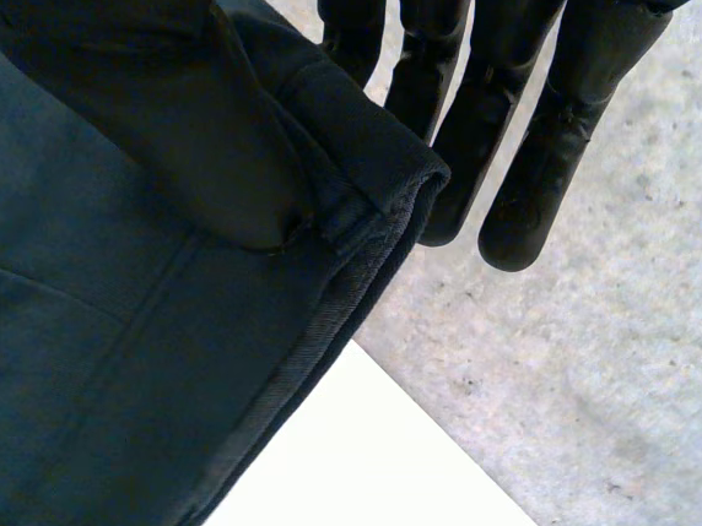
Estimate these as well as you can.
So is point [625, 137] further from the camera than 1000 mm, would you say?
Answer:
No
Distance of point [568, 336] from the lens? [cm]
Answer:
58.3
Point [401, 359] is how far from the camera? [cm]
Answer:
69.0
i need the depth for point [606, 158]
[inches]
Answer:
21.8
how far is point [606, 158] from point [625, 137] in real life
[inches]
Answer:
1.2
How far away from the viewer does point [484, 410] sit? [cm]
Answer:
63.7
